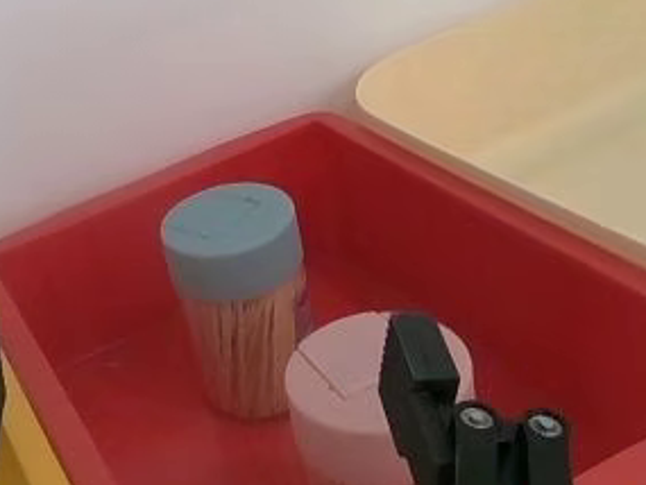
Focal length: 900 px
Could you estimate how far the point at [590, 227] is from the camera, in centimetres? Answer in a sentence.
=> The camera sees the point at [590, 227] at a depth of 31.6 cm.
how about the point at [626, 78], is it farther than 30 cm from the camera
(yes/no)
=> yes
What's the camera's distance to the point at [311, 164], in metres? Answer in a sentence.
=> Along the camera's viewing axis, the point at [311, 164] is 0.439 m out.
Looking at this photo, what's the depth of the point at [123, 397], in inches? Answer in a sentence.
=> Measured from the camera, the point at [123, 397] is 15.1 in away.
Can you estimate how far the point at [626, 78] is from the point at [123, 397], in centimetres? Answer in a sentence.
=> Measured point to point, the point at [123, 397] and the point at [626, 78] are 34.8 cm apart.
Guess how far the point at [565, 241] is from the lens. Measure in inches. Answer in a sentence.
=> In camera coordinates, the point at [565, 241] has a depth of 12.6 in.
